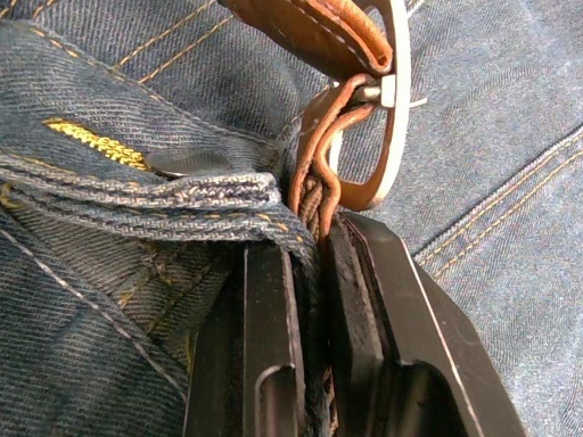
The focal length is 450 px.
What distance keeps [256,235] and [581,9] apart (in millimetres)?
199

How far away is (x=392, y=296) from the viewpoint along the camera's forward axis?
0.066 metres

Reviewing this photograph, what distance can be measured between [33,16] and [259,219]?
68mm

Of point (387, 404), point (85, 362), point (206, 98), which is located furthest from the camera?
point (206, 98)

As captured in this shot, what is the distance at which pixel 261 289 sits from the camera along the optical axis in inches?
2.66

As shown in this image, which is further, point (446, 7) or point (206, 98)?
point (446, 7)

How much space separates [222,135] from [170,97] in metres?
0.015

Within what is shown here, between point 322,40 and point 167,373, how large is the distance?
0.224ft

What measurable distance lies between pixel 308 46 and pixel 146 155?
0.037 m

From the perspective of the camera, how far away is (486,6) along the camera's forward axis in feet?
0.560

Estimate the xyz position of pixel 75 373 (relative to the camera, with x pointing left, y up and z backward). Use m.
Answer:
(0.040, -0.029, -0.081)

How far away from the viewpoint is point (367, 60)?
76 mm

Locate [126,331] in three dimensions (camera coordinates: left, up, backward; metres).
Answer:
(0.032, -0.022, -0.086)

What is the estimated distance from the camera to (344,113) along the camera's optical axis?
0.263 feet

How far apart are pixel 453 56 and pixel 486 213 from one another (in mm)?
55

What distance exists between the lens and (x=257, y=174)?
0.073 metres

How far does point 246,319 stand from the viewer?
0.207 ft

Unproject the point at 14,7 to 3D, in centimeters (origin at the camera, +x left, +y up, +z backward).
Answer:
(5.8, 4.5, -9.0)

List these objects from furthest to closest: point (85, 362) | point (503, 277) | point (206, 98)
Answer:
point (503, 277)
point (206, 98)
point (85, 362)

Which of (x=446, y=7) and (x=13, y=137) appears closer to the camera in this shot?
(x=13, y=137)

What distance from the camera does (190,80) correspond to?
0.106m

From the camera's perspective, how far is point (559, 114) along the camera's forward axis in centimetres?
18.2

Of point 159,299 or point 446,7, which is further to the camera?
point 446,7
